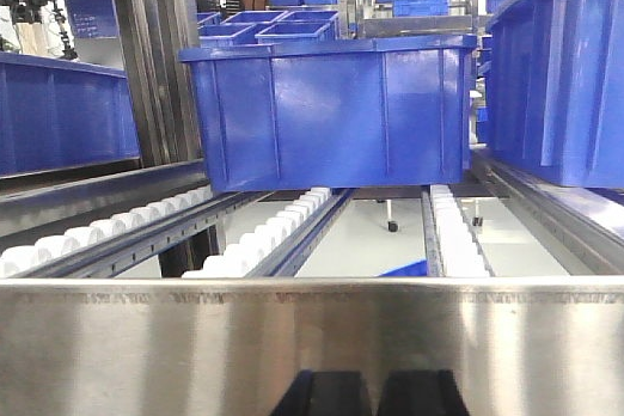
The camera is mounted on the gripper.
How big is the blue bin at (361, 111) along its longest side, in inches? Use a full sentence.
The longest visible dimension of the blue bin at (361, 111) is 12.4in.

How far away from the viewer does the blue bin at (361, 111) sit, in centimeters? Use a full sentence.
Along the camera's viewing axis, the blue bin at (361, 111) is 68.2cm out.

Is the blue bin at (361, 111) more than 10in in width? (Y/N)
N

